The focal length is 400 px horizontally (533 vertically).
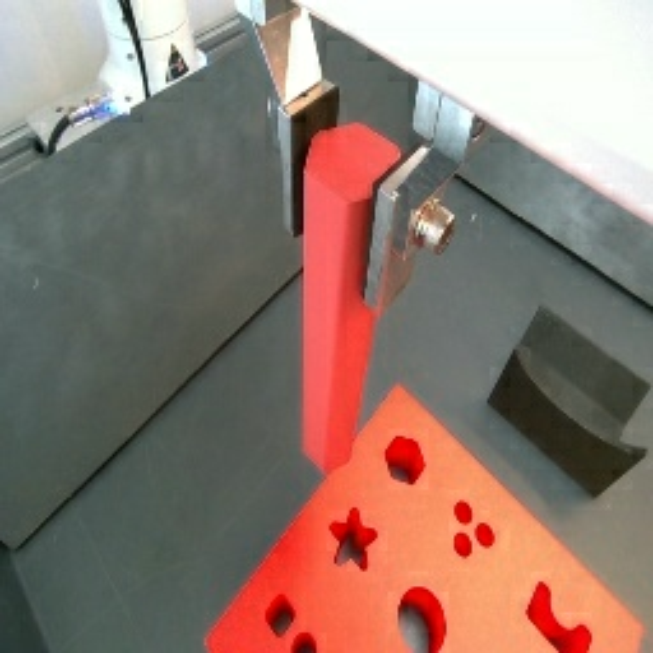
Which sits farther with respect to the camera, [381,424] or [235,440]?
[235,440]

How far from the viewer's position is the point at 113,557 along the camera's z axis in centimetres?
35.7

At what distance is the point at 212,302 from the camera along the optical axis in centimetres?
44.9

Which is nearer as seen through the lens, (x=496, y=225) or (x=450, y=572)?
(x=450, y=572)

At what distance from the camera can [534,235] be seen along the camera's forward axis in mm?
558

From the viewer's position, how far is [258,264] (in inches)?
18.92

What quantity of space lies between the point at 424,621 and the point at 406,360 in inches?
8.02

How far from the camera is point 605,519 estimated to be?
377 mm

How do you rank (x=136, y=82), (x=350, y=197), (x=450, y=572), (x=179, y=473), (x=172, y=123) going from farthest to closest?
(x=136, y=82) > (x=172, y=123) > (x=179, y=473) > (x=450, y=572) > (x=350, y=197)

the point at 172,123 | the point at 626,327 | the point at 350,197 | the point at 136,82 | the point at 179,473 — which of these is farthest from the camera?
the point at 136,82

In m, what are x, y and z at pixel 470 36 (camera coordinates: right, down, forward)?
(0.028, -0.040, 0.072)

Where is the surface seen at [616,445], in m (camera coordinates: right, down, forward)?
(0.258, 0.075, 0.343)

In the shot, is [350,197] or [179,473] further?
[179,473]

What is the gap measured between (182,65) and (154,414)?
35.9 centimetres

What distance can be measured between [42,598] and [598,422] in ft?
1.80

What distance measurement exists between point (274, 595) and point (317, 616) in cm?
3.4

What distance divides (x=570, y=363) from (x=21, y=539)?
0.56m

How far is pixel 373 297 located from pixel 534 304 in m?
0.44

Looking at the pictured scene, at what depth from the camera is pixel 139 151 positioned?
15.95 inches

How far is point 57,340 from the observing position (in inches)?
14.51

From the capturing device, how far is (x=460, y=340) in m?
0.47

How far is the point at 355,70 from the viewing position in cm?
60.8

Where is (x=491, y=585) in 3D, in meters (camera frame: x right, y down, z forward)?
(0.132, 0.148, 0.304)
